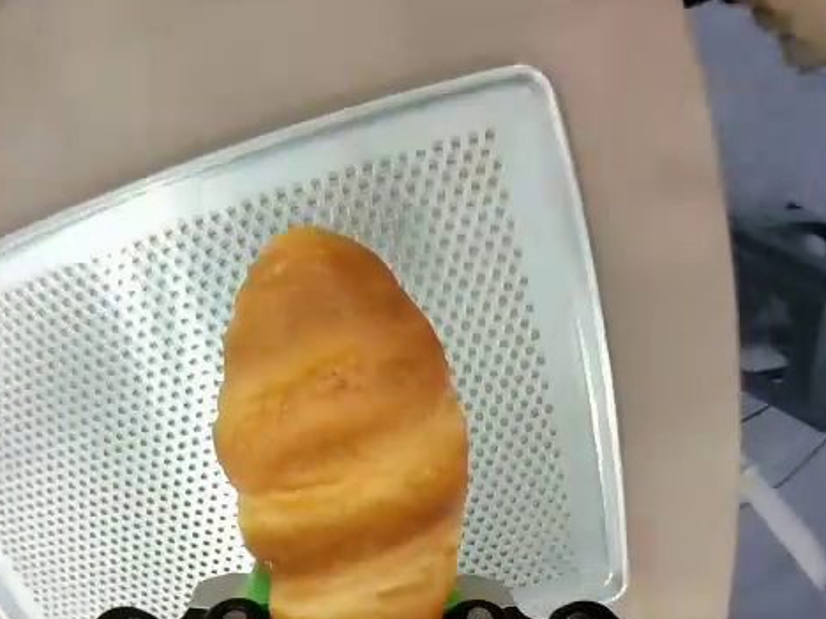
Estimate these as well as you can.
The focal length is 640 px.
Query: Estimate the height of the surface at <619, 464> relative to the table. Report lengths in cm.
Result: 0.0
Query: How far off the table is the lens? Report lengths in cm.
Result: 29.3
